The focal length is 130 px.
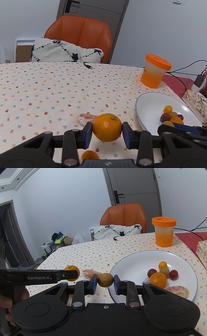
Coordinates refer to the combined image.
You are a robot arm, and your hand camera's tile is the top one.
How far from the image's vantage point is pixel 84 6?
138.5 centimetres

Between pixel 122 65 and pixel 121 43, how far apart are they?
311 mm

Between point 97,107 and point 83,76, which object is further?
point 83,76

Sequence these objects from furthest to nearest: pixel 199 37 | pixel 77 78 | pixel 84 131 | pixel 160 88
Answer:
pixel 199 37, pixel 160 88, pixel 77 78, pixel 84 131

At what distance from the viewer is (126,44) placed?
5.265ft

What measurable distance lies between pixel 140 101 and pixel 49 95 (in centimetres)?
21.4

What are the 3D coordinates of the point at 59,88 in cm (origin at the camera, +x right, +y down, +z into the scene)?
(-11.3, 0.9, 31.9)

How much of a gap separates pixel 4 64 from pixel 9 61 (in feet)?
3.615

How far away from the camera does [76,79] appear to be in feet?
1.228

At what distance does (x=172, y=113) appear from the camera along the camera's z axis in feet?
0.956

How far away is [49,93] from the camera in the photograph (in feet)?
0.949

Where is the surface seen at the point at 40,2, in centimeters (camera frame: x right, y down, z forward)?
(-74.1, -98.1, 115.2)

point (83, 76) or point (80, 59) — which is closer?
point (83, 76)

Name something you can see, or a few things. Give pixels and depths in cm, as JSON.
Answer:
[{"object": "cloth", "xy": [32, 91], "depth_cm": 27.7}, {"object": "peeled segment", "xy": [86, 118], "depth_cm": 22.8}, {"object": "plate", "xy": [151, 103], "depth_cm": 31.9}, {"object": "small orange fruit", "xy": [90, 155], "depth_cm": 16.4}]

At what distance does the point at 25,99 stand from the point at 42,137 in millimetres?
209

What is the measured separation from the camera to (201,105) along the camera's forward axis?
346 mm

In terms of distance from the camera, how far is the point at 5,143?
0.148 meters

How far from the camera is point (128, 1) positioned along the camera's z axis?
1510mm
